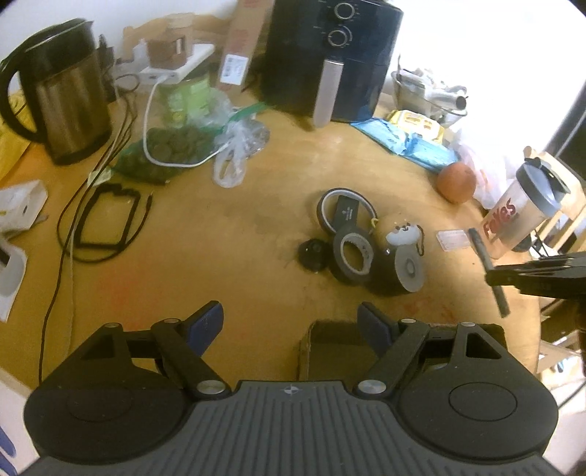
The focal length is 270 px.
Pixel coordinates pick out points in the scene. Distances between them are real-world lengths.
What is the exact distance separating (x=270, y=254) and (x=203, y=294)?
0.096 m

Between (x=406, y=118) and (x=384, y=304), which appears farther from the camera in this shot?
(x=406, y=118)

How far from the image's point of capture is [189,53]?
1.112 ft

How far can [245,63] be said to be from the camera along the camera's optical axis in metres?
0.412

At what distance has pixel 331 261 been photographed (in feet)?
1.004

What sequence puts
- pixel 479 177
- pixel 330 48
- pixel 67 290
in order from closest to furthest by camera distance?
pixel 67 290, pixel 330 48, pixel 479 177

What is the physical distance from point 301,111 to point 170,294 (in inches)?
17.04

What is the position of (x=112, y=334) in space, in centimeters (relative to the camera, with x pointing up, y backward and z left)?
(-3.3, -8.0, 6.5)

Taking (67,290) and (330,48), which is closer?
(67,290)

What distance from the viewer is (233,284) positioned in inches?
12.02

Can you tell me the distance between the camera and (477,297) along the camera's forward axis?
1.128 feet

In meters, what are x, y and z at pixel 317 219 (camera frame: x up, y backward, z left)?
(0.034, -0.376, -0.038)

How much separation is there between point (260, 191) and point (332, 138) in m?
0.207

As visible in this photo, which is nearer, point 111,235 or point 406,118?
point 111,235

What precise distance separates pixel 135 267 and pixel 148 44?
32.8 centimetres

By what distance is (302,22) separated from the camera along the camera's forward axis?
35.4cm

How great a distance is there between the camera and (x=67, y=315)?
0.789 ft

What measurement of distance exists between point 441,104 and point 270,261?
0.508 meters

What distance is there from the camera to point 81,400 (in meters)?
0.044

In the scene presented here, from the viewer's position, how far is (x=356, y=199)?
0.387m

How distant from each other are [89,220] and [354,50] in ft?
1.698

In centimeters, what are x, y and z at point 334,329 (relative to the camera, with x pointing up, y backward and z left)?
(-7.6, -23.4, -3.9)

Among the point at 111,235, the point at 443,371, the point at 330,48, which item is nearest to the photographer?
the point at 443,371
